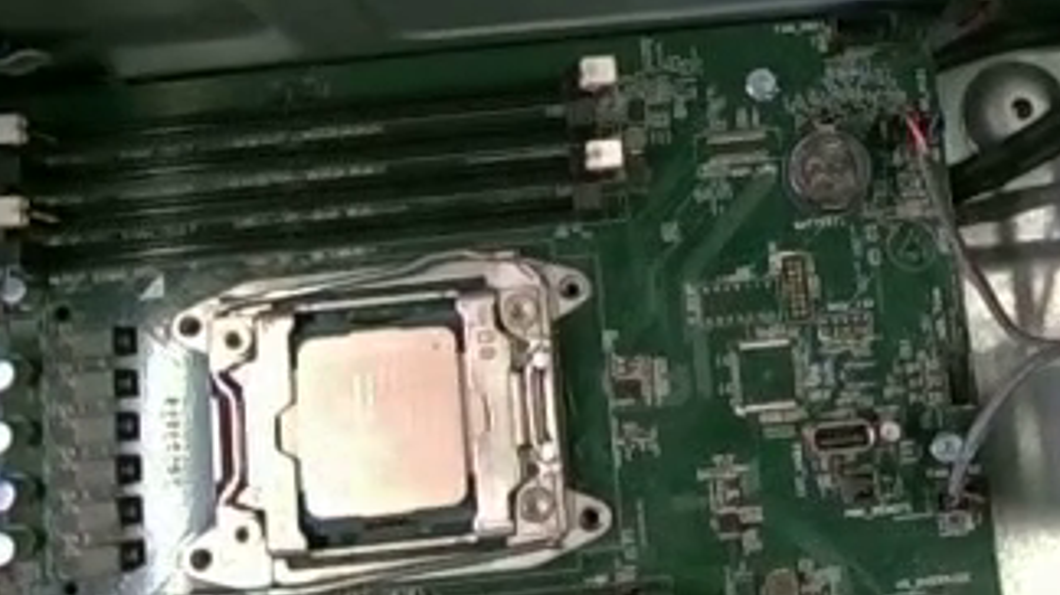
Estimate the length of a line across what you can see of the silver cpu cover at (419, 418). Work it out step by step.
True size ~ 8.3 cm
Endpoints: (213, 436), (558, 407)
Size in the image = sqrt((558 - 213)**2 + (436 - 407)**2) = 346 px
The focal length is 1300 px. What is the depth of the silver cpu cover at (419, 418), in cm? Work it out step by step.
Distance = focal length * true size / size in the image = 1300 * 8.3 / 346 = 31.2 cm
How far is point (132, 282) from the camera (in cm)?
31.9
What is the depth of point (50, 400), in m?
0.315
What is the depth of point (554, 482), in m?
0.308
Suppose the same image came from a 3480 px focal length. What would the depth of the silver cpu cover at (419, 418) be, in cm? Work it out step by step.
Distance = focal length * true size / size in the image = 3480 * 8.3 / 346 = 83.5 cm
